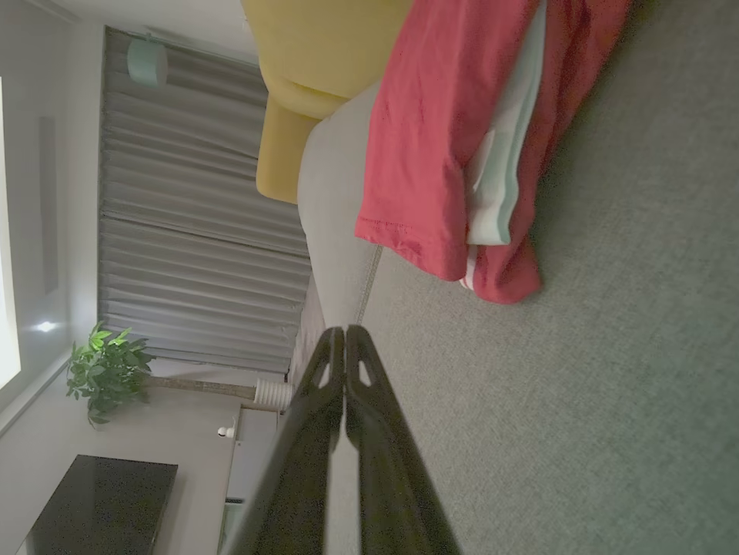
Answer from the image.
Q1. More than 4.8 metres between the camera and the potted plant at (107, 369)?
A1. No.

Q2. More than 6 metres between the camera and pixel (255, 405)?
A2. No.

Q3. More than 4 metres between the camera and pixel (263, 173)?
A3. No.

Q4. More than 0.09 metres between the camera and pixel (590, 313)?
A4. Yes.

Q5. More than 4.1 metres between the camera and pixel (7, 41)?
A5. No.

